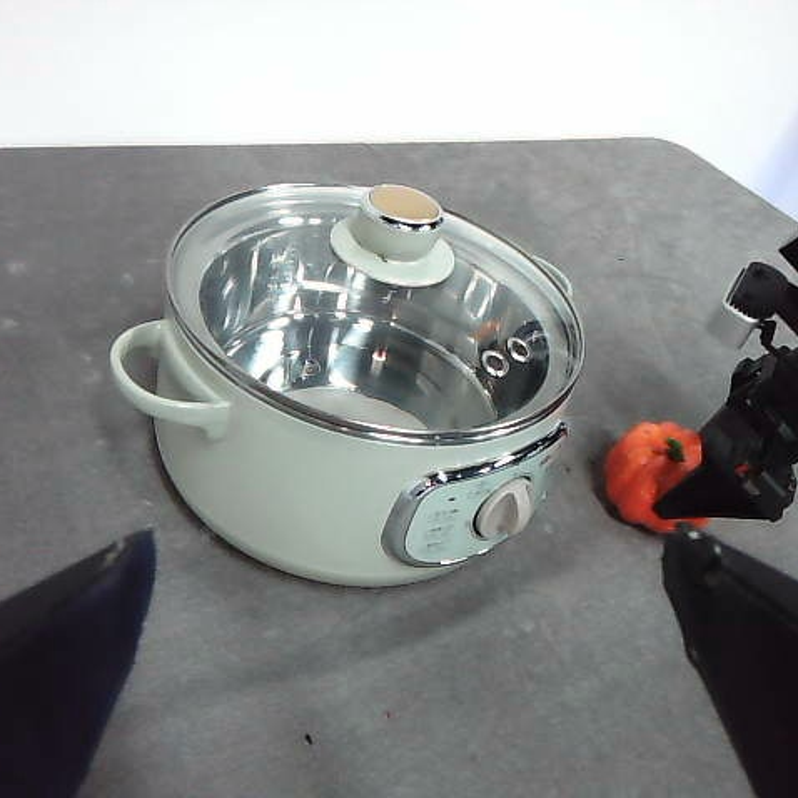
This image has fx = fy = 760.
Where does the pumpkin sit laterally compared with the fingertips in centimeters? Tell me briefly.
Estimate: 15 centimeters right.
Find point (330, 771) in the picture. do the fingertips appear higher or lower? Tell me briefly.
In the picture, the fingertips appear higher than point (330, 771).
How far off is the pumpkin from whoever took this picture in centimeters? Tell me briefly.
Somewhere near 51 centimeters.
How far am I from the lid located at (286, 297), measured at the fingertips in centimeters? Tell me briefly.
My estimate: 39 centimeters.
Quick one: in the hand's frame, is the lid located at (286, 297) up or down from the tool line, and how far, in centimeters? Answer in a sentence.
The TCP, moving up or down in the gripper frame to center on the lid located at (286, 297), needs to go 4 centimeters down.
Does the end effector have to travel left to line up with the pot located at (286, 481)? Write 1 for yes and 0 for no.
1
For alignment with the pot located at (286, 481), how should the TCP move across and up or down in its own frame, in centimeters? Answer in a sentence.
Move the gripper 6 centimeters left and 10 centimeters down.
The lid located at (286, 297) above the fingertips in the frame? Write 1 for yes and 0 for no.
1.
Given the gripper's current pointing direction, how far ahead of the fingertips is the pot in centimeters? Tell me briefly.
Something like 22 centimeters.
